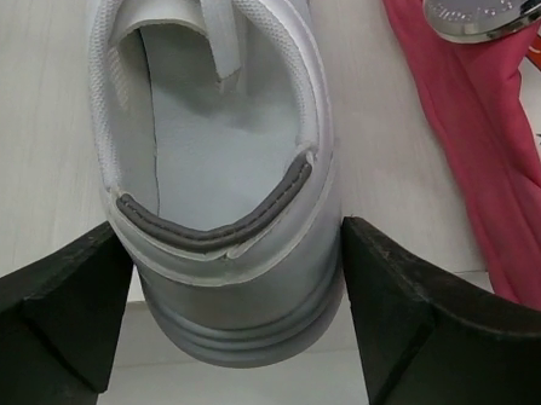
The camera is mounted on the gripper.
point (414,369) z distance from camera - 0.086 m
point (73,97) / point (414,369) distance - 0.183 m
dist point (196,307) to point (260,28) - 0.072 m
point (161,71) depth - 0.149 m
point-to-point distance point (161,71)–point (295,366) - 0.402 m
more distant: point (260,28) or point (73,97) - point (73,97)
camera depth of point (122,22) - 0.122 m
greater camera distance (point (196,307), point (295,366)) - point (295,366)
